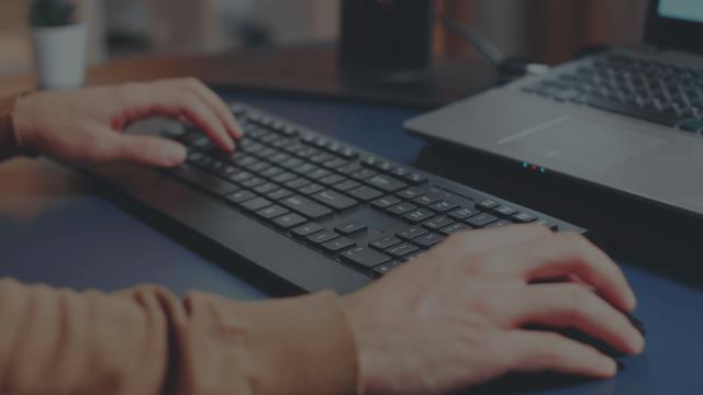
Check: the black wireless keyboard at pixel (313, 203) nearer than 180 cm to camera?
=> Yes
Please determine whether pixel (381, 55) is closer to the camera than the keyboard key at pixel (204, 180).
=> No
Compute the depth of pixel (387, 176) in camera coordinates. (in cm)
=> 106.4 cm
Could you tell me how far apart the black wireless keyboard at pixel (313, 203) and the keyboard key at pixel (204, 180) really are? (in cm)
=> 11.8 cm
